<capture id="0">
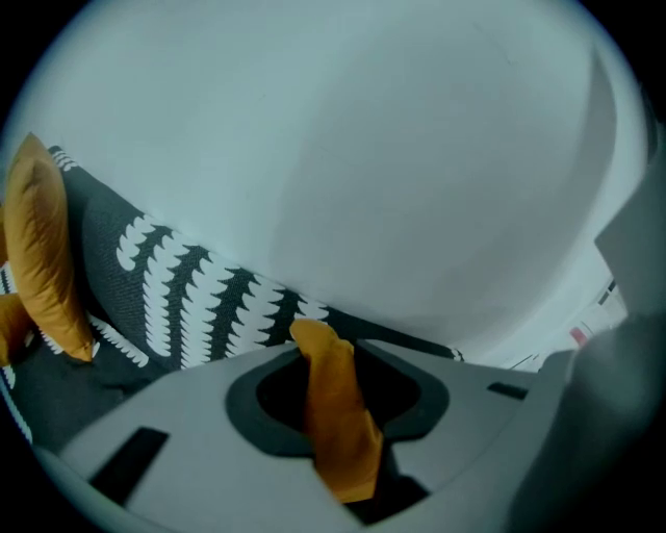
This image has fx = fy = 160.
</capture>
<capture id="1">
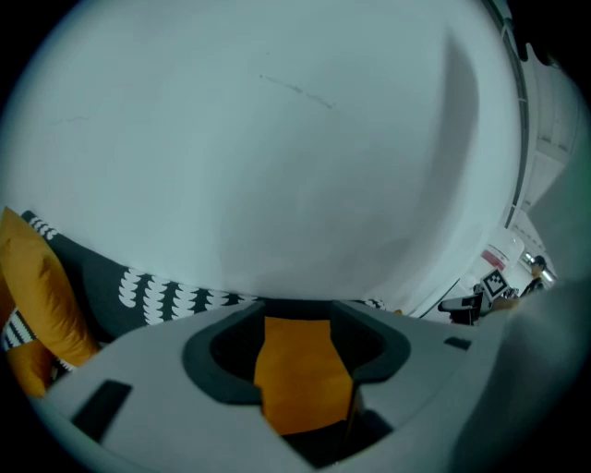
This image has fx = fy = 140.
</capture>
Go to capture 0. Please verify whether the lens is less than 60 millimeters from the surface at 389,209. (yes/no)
no
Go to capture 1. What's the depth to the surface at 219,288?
261 millimeters
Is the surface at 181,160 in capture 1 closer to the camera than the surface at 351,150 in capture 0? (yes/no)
no
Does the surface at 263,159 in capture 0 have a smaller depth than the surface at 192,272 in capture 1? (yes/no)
yes
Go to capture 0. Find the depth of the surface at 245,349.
155 millimeters
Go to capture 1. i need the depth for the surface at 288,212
203 millimeters
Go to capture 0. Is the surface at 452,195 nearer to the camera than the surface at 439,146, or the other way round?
the surface at 439,146
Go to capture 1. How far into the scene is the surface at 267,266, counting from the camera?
252 millimeters
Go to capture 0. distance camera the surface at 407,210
138 millimeters
